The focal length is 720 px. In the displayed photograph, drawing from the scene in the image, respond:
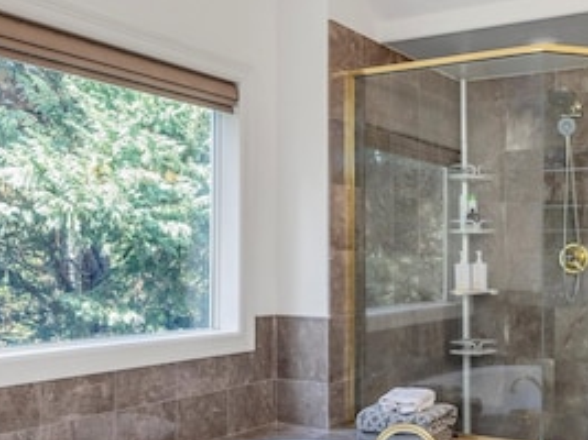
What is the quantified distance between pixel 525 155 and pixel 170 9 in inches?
65.0

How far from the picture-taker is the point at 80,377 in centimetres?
243

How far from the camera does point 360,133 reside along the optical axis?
322 cm

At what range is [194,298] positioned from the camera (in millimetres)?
3021

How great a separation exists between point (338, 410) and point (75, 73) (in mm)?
1666

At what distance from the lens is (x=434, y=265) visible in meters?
3.35

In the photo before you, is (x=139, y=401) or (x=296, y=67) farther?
(x=296, y=67)

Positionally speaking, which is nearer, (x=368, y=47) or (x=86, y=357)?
(x=86, y=357)

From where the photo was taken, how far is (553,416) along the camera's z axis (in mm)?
3096

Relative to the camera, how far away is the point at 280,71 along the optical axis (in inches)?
128

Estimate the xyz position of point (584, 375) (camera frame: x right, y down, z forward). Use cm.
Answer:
(141, 75, 328)

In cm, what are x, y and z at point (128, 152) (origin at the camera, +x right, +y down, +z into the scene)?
(-60, -24, 282)

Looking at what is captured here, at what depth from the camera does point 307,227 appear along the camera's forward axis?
3133 millimetres

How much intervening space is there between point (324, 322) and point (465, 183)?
3.20ft

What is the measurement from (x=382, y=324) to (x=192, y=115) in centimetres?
123

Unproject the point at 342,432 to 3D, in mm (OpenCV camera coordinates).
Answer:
(207, 891, 2932)

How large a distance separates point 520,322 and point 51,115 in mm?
2106

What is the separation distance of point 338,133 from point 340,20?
19.5 inches

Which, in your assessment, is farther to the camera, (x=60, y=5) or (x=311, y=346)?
(x=311, y=346)

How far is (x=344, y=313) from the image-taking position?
3105 millimetres

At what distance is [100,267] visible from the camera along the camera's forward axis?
269 cm
